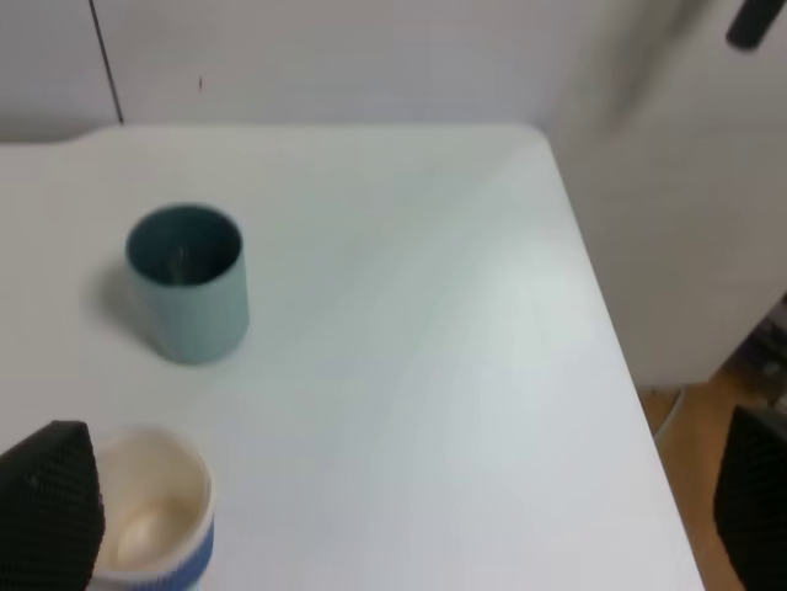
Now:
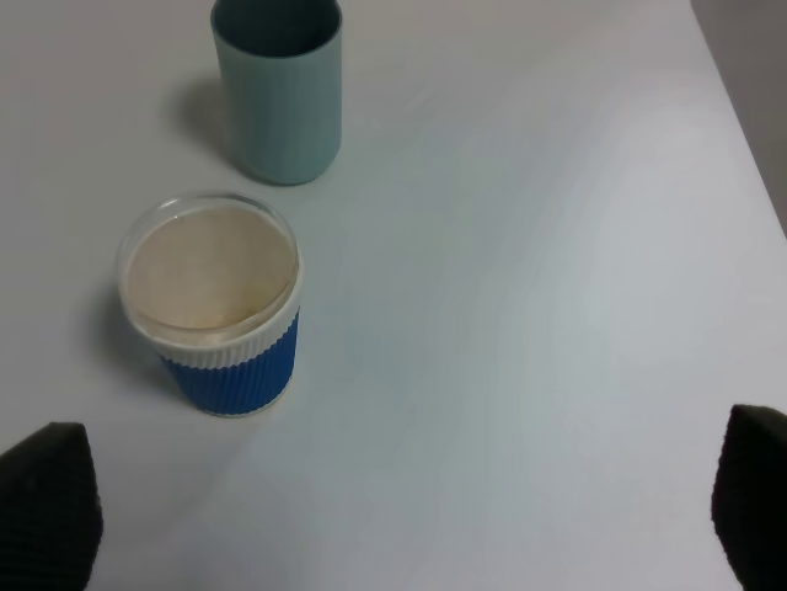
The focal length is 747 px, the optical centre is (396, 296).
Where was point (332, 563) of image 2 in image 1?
out of view
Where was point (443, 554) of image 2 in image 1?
out of view
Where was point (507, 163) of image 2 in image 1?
[394, 452]
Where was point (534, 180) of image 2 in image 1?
[419, 470]
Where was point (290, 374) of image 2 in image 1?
out of view
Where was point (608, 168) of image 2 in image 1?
[485, 450]
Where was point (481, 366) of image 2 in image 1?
out of view
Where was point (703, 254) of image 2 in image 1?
[570, 543]
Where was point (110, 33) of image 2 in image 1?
[16, 333]
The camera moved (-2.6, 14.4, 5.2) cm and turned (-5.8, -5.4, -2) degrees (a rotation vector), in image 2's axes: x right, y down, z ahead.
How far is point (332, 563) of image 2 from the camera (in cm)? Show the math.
In image 1: out of view, so can't triangulate
Estimated depth ≈ 32.4 cm
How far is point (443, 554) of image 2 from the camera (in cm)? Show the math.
In image 1: out of view, so can't triangulate
Estimated depth ≈ 33.1 cm
